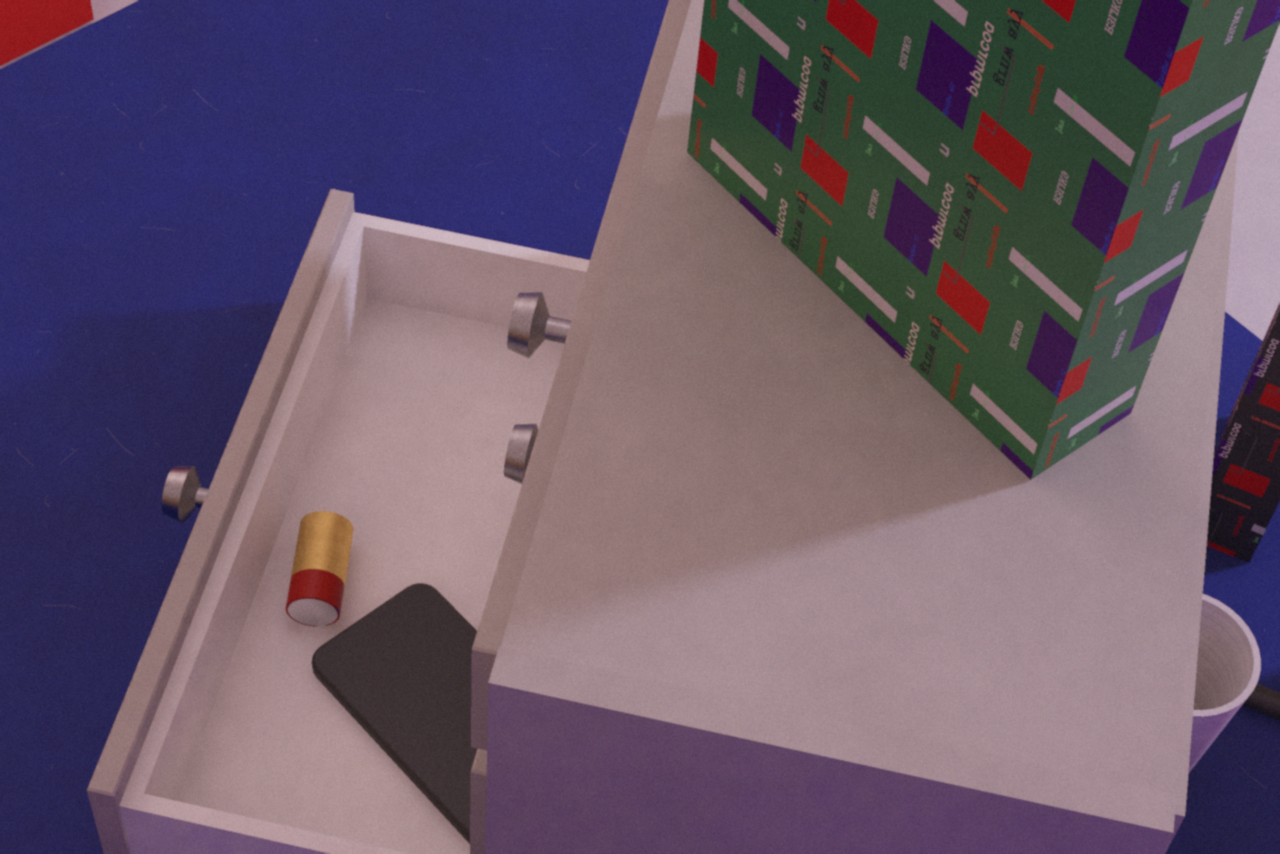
depth reading for the battery @ (319, 569) (centimeters): 110.3
range to the point at (1046, 254) (centimeters): 78.5
which farther the point at (930, 778) vs the point at (197, 504): point at (197, 504)
Euclidean the point at (1256, 321)–the point at (1134, 827) (centimeters): 166.5
depth to the point at (407, 484) (centimeters): 116.7
the point at (1134, 827) vs the point at (1256, 321) nearer: point at (1134, 827)
